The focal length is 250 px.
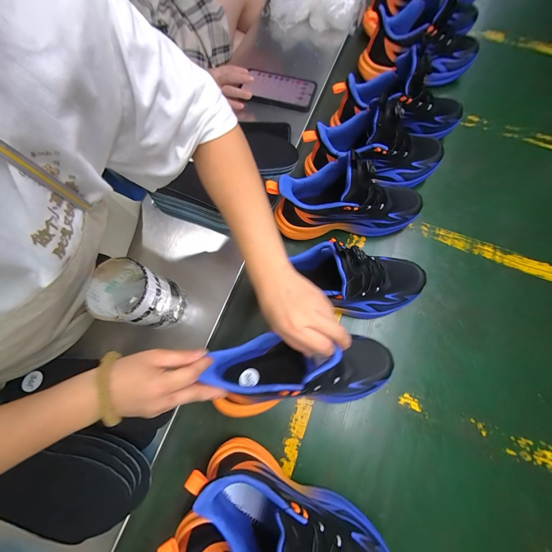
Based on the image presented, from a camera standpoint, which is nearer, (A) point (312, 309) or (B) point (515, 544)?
(A) point (312, 309)

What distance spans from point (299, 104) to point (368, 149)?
0.756 ft

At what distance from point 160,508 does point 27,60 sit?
1.634 feet

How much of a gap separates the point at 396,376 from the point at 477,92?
73.1cm

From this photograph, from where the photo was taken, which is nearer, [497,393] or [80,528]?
[80,528]

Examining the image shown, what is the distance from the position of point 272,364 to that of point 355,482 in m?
0.207

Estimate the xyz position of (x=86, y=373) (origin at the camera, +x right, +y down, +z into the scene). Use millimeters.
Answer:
(-187, 96, 249)

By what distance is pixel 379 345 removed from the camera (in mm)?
363

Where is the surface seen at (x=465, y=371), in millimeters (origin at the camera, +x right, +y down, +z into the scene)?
(304, 154, 406)

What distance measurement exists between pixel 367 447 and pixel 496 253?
1.346 ft

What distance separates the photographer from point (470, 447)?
1.225 ft

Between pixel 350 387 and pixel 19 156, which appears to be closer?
pixel 19 156

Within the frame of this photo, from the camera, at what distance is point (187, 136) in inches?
9.74

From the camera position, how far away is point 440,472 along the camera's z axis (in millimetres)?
366

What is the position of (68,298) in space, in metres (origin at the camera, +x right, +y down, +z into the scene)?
(-0.199, 0.022, 0.243)

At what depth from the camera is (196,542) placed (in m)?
0.304

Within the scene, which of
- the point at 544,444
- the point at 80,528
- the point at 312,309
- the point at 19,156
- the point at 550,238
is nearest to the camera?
the point at 19,156

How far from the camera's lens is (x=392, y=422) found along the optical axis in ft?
1.273

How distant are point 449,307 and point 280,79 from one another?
580mm

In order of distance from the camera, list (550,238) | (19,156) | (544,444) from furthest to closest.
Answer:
1. (550,238)
2. (544,444)
3. (19,156)

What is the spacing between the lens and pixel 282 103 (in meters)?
0.533

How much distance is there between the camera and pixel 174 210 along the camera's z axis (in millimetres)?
456

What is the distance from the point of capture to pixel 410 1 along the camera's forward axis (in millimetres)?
517
